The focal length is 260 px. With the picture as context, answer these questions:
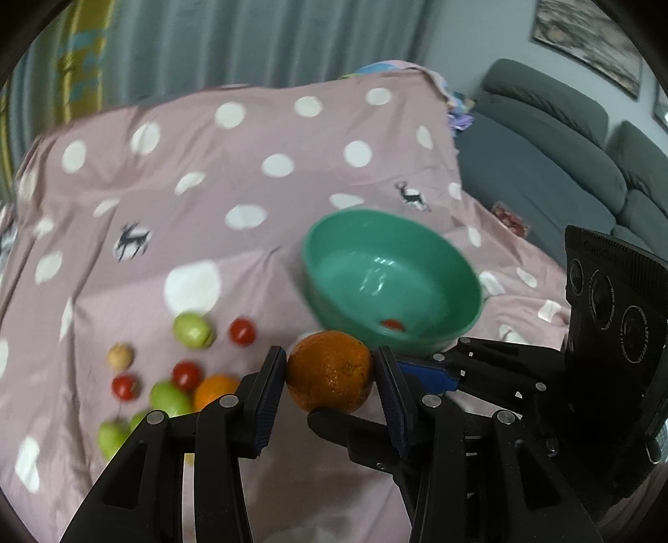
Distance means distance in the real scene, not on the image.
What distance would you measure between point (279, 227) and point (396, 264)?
0.624ft

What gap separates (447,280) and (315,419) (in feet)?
0.924

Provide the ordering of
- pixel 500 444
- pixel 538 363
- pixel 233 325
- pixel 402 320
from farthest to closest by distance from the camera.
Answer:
pixel 402 320, pixel 233 325, pixel 538 363, pixel 500 444

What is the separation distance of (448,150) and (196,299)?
0.711 m

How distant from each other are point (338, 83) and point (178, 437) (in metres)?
0.772

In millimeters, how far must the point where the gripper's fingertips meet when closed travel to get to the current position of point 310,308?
130

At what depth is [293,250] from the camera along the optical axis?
0.330m

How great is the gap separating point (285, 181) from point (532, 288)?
608mm

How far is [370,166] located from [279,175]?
0.225 metres

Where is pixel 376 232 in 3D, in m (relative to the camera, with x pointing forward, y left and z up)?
(0.345, -0.061, 0.073)

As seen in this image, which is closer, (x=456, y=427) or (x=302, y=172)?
(x=456, y=427)

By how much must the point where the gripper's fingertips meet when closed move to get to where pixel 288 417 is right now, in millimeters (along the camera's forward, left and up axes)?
(70, 37, -79)

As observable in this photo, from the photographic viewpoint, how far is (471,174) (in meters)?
0.629

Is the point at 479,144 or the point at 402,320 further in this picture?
the point at 479,144

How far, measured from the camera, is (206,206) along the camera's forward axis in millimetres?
398

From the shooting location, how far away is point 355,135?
566 mm

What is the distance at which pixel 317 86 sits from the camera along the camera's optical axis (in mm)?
532

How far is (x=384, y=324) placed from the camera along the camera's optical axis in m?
0.267

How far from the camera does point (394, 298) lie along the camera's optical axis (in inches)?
13.16

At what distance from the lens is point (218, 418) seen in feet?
0.218

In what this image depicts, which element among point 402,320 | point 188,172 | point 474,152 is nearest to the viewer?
point 402,320

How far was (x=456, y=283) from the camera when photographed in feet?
0.995

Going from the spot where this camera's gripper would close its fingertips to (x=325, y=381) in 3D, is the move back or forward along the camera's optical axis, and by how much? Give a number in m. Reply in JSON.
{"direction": "back", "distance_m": 0.029}

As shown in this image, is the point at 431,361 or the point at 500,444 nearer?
the point at 500,444

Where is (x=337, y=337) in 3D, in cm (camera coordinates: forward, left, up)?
(11.8, -0.3, -2.4)

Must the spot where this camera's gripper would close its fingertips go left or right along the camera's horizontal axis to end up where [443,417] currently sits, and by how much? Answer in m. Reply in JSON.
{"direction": "right", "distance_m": 0.035}

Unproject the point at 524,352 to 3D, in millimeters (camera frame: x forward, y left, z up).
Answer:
(115, -112, -39)
